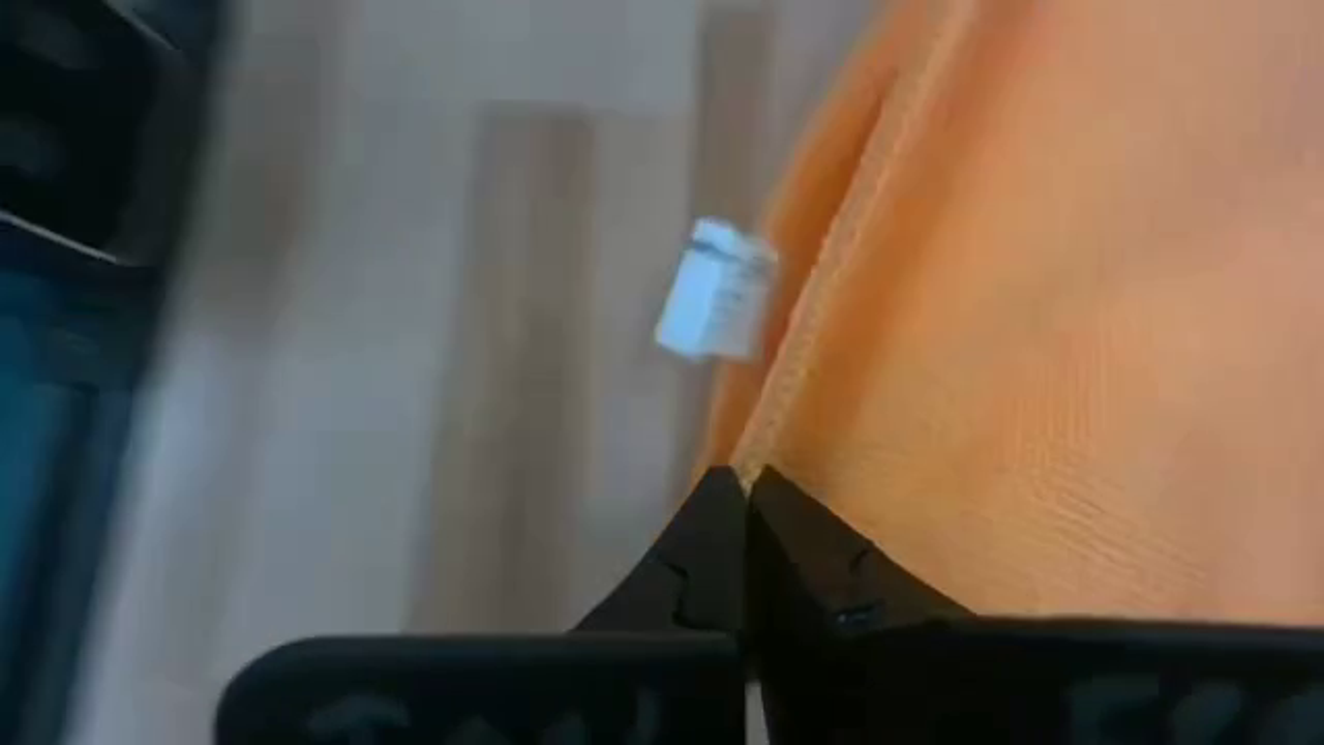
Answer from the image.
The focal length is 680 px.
In the real world, the longest dimension of the white tag is about 2.4 centimetres.
The white tag measures 1.7 centimetres across.
The camera is separated from the white tag by 12.2 centimetres.
